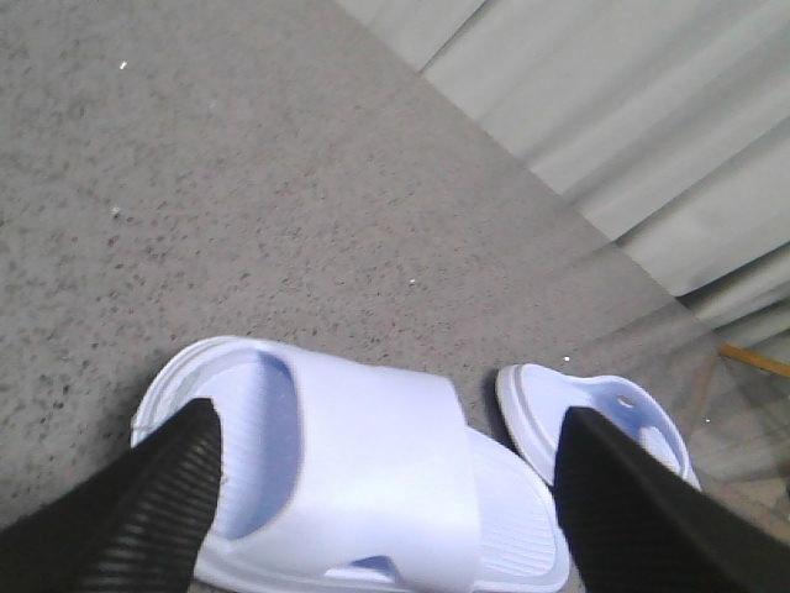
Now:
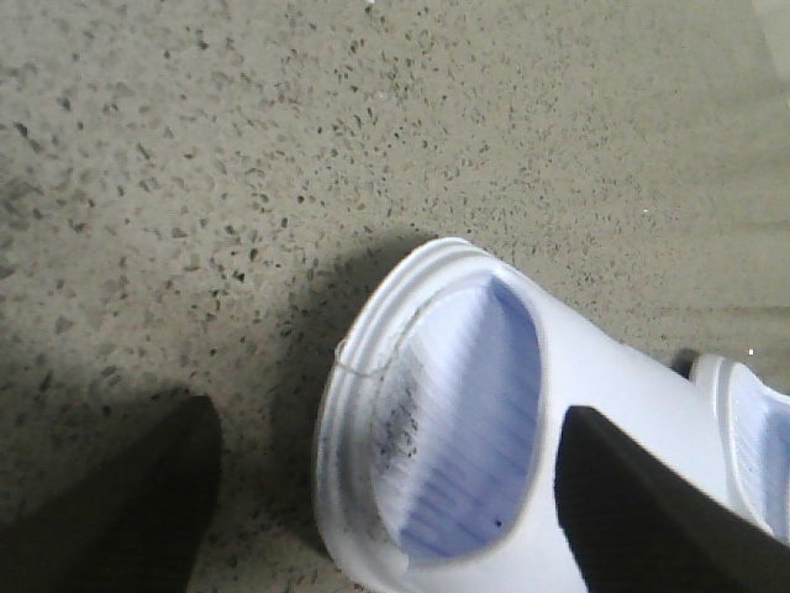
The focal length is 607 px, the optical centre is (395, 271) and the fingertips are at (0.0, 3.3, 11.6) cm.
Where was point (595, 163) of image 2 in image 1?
[351, 260]
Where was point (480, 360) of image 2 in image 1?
[276, 413]
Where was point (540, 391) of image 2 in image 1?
[299, 407]
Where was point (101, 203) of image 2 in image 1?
out of view
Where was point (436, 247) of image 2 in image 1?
[201, 344]
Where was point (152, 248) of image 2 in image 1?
out of view
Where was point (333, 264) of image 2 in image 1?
[135, 381]
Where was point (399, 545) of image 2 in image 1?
[222, 534]
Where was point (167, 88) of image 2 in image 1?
out of view
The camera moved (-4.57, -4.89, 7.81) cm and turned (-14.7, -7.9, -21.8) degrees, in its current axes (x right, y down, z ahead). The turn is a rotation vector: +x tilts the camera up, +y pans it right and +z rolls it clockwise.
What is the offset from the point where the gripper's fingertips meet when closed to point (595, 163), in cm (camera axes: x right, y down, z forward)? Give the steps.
Match in image 1: (351, 260)
Lens distortion: small
Without the rotation = (351, 260) rotated by (14.7, 7.9, 21.8) degrees = (471, 103)
Parallax in x = 471 - 595 = -124 px
Pixels from centre = 471 - 395 = 76 px
Depth = (focal length × move right - pixels from centre × move ahead) / parallax = (607 × (-4.57) - 76 × 7.81) / (-124) = (-2773.99 - 593.56) / (-124) = -3367.55 / (-124) = 27.2 cm
Right of the camera = (x - centre x) × depth / focal length = (595 - 395) × 27.2 / 607 = 9.0 cm
Down from the camera = (y - centre y) × depth / focal length = (163 - 271) × 27.2 / 607 = -4.8 cm
From the fingertips = (right, down, depth) - fingertips = (9.0, -4.8, 27.2) - (0.0, 3.3, 11.6) = (9.0, -8.1, 15.6) cm
Is that point where the fingertips would close? no
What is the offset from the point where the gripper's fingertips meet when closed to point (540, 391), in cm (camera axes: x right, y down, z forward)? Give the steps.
Match in image 1: (299, 407)
Lens distortion: small
Without the rotation = (299, 407) rotated by (14.7, 7.9, 21.8) degrees = (370, 223)
Parallax in x = 370 - 540 = -170 px
Pixels from centre = 370 - 395 = -25 px
Depth = (focal length × move right - pixels from centre × move ahead) / parallax = (607 × (-4.57) - (-25) × 7.81) / (-170) = (-2773.99 - (-195.25)) / (-170) = -2578.74 / (-170) = 15.2 cm
Right of the camera = (x - centre x) × depth / focal length = (540 - 395) × 15.2 / 607 = 3.6 cm
Down from the camera = (y - centre y) × depth / focal length = (391 - 271) × 15.2 / 607 = 3.0 cm
From the fingertips = (right, down, depth) - fingertips = (3.6, 3.0, 15.2) - (0.0, 3.3, 11.6) = (3.6, -0.3, 3.6) cm
Is that point where the fingertips would close? no
